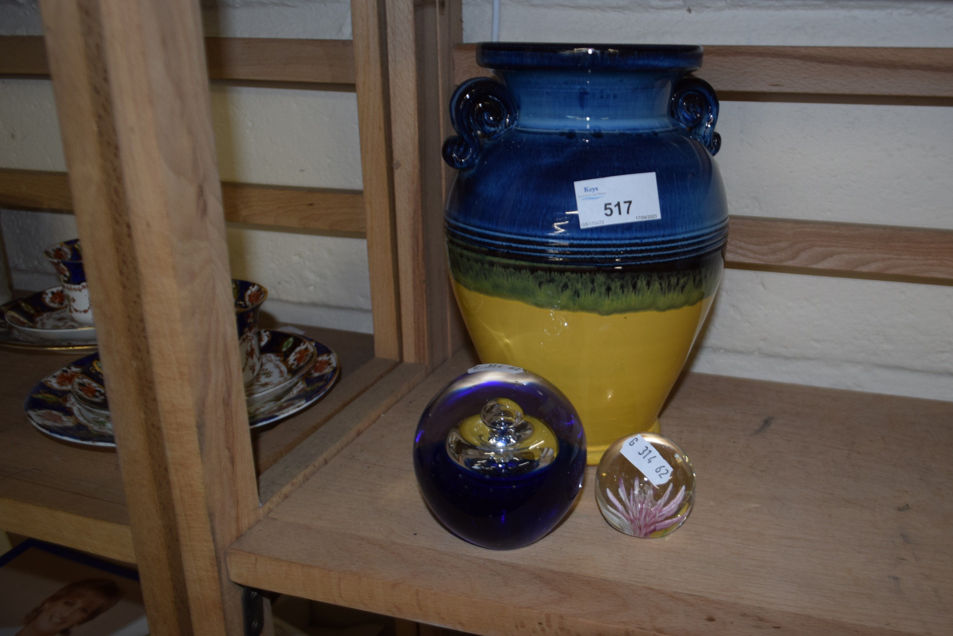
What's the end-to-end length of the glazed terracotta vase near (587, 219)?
22.2 cm
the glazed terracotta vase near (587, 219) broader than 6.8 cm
Yes
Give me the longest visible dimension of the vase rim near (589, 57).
11.6 cm
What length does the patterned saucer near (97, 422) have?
19.2 cm
